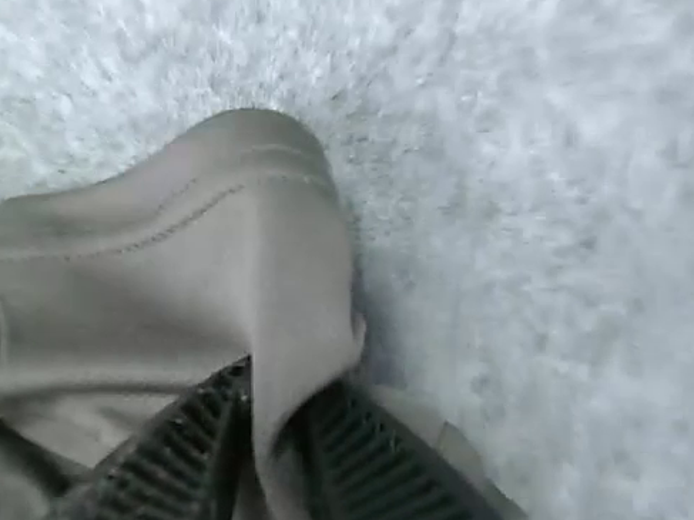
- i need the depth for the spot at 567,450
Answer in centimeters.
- 16.9 cm
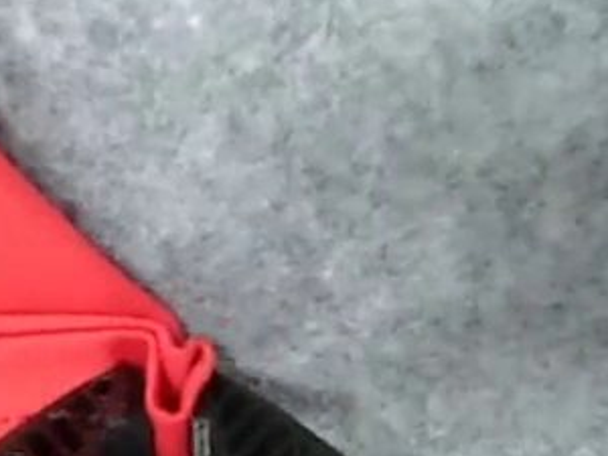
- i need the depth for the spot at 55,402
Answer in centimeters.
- 10.9 cm
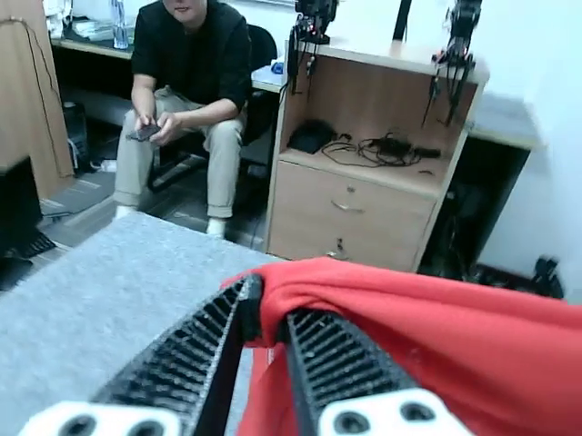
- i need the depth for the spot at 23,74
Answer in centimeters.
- 157.0 cm
